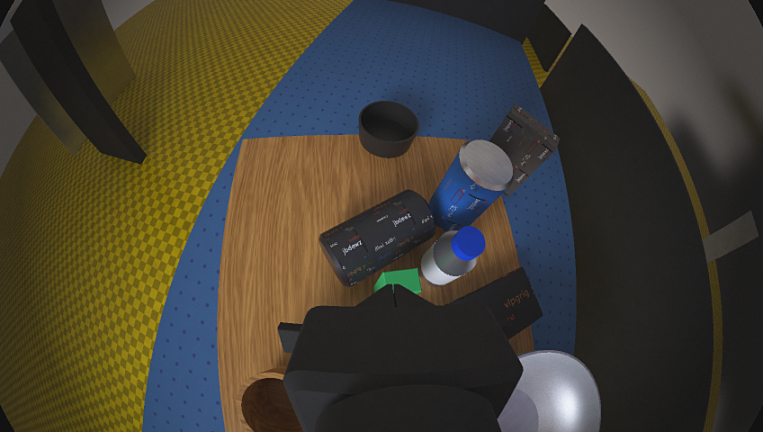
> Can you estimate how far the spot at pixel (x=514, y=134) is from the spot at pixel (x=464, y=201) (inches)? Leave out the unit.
5.1
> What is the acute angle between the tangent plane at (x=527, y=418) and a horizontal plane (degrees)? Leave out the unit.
0
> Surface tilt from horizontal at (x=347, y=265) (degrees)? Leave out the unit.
33
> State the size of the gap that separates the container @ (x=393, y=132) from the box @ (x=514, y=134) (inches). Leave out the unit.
3.9
